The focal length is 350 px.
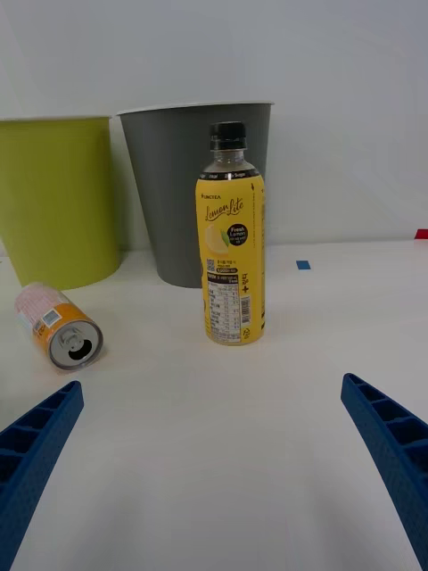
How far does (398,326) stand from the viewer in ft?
1.222

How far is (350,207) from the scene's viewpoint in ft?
2.029

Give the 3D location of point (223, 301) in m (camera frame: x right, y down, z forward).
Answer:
(0.010, 0.014, 0.336)

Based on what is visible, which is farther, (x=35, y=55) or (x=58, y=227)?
(x=35, y=55)

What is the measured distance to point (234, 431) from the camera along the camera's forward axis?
10.14 inches

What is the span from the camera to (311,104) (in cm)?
54.7

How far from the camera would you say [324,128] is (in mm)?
562

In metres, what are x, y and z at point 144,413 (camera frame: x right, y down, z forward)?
(-0.054, 0.102, 0.280)

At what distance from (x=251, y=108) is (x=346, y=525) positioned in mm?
401

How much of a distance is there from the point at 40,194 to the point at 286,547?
460 mm

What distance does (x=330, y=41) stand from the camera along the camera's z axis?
1.668 ft

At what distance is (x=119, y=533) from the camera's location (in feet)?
0.645

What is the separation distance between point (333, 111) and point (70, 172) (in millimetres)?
409

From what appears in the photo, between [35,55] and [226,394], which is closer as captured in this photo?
[226,394]

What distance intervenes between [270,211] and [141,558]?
543mm

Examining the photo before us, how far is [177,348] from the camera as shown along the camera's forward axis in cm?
36.0

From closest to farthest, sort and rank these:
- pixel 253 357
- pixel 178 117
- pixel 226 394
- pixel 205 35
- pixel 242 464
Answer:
pixel 242 464 < pixel 226 394 < pixel 253 357 < pixel 178 117 < pixel 205 35

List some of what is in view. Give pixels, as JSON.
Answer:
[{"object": "gray bin", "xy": [193, 193]}]
